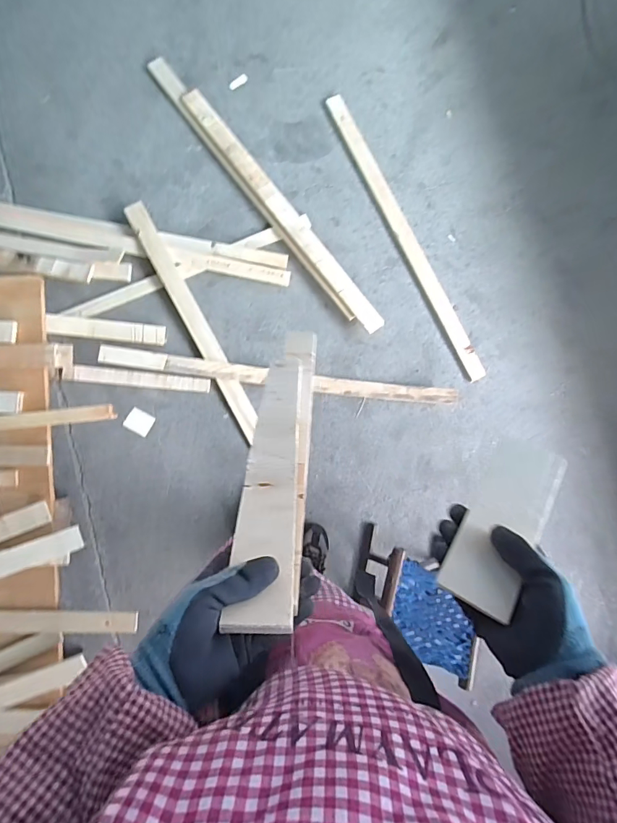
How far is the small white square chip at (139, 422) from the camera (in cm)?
117.5
